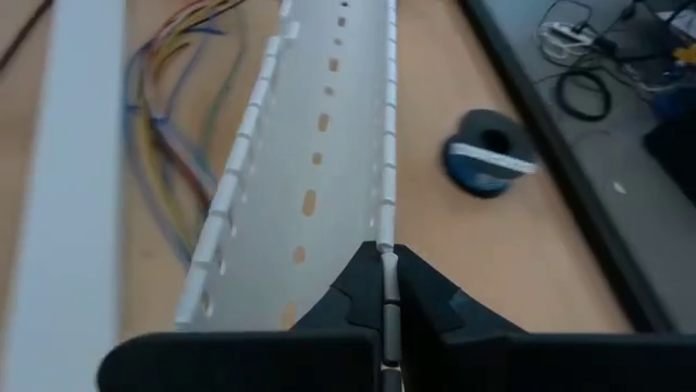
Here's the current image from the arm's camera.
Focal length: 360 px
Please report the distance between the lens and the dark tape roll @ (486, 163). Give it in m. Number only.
0.273

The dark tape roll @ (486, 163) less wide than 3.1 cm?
No

